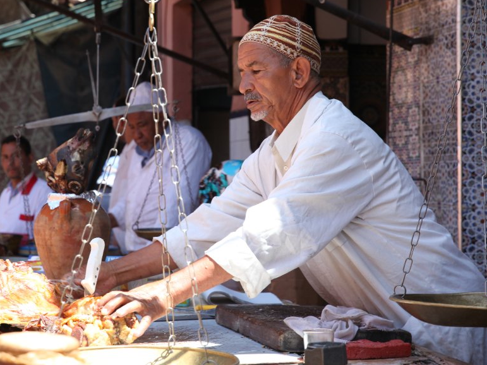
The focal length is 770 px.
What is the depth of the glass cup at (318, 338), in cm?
195.8
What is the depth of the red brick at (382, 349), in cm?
225.0
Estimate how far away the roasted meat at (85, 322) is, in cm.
235.4
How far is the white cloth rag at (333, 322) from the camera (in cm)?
245.3
